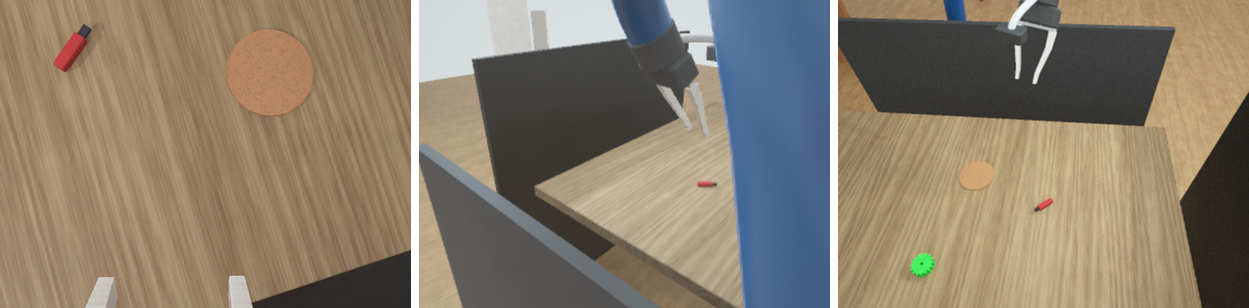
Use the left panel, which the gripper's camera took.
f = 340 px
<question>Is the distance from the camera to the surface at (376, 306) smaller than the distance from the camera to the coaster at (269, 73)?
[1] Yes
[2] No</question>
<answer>2</answer>
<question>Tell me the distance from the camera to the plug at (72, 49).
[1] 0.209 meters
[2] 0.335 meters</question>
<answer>2</answer>
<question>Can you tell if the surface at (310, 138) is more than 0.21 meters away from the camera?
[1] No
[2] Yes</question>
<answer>2</answer>
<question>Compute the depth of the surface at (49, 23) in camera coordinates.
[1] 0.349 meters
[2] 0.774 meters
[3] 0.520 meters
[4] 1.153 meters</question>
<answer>1</answer>
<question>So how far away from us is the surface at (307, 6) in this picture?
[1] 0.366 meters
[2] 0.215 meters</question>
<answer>1</answer>
